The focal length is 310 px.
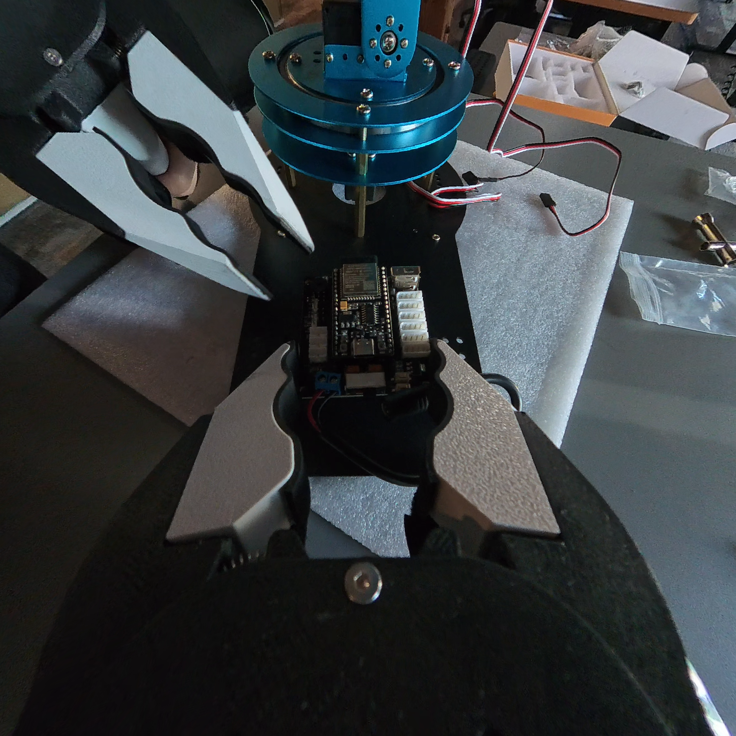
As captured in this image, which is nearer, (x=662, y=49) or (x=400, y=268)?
(x=400, y=268)

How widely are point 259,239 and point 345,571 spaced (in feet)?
0.669

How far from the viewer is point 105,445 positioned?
152 millimetres

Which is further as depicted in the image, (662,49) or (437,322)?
(662,49)

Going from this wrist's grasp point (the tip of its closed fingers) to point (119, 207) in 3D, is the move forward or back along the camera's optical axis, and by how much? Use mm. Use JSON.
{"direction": "back", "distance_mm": 21}

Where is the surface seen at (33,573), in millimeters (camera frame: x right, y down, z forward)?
(-139, 85, 128)

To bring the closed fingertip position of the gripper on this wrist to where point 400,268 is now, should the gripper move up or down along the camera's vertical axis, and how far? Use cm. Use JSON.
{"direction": "up", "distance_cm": 3.6}

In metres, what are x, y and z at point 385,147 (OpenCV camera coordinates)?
(0.009, -0.108, 0.152)

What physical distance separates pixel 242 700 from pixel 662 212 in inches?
14.37

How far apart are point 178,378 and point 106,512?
0.221 feet

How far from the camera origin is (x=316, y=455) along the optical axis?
0.143 metres

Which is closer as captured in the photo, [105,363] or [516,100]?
[105,363]

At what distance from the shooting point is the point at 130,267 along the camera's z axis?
198mm

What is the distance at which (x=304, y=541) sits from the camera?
0.135 m

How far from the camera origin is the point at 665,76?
0.976 meters

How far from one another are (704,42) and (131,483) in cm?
553.5

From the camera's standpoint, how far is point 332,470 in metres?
0.140

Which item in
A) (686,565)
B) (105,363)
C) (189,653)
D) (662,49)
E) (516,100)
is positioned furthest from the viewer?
(662,49)

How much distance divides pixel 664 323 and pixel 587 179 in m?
0.146

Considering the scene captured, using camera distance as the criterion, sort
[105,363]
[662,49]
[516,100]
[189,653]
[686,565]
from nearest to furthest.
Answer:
[189,653]
[686,565]
[105,363]
[516,100]
[662,49]

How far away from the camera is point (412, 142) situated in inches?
6.11

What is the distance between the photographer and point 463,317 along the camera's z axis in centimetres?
18.2

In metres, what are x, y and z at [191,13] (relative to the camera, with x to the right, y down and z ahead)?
(-0.597, -1.194, 1.042)

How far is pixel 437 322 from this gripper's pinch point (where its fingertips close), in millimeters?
51

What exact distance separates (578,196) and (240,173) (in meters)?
0.254

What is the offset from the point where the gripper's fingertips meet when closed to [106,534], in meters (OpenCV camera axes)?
(-0.050, 0.046, -0.092)

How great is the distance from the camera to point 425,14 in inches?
93.96
